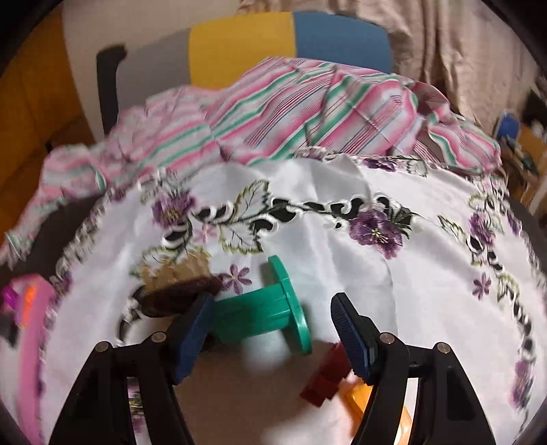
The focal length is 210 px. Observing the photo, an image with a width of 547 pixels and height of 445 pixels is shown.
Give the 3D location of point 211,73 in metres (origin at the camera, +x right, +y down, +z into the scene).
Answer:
(-0.209, -0.573, 0.537)

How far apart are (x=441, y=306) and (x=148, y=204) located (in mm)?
345

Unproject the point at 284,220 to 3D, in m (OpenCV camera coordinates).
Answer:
(0.012, -0.019, 0.206)

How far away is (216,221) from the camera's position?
21.2 centimetres

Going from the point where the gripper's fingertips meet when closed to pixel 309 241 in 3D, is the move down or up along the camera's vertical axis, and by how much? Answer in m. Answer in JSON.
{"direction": "up", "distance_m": 0.034}

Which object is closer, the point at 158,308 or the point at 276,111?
the point at 158,308

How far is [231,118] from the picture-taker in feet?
1.404

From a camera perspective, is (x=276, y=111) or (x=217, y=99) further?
(x=217, y=99)

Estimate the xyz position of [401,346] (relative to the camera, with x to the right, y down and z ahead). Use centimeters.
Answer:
(5.2, 4.3, 6.5)

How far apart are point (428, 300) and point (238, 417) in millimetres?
180

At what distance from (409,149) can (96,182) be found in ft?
2.091

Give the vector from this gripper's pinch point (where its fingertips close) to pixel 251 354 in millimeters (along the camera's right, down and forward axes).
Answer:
(-16, 44, 3)

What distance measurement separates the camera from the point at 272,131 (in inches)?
15.94

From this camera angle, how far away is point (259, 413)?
0.104 metres

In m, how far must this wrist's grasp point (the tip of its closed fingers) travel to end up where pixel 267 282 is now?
0.039

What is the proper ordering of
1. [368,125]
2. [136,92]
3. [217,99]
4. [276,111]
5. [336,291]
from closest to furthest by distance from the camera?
[336,291] → [368,125] → [276,111] → [217,99] → [136,92]

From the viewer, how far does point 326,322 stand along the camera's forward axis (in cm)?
14.5

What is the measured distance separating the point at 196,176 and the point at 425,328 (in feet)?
1.046

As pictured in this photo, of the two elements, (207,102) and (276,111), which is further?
(207,102)

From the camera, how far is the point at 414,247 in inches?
6.99

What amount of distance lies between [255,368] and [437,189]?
0.333 meters

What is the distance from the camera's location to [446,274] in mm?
155

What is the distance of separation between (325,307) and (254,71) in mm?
604

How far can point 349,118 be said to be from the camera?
34.1 centimetres

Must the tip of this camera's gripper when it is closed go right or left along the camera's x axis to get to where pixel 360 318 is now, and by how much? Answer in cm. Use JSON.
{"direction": "right", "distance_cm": 4.1}

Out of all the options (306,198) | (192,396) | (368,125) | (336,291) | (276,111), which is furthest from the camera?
(276,111)

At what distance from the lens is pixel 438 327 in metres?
0.128
